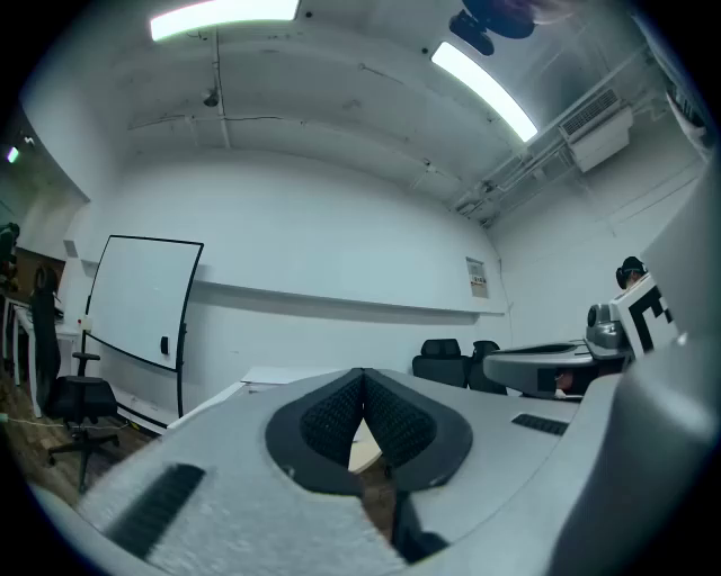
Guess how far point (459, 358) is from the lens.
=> ~117.1 cm
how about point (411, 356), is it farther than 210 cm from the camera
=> no
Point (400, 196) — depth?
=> ~193.1 cm
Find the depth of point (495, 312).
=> ~200.8 cm
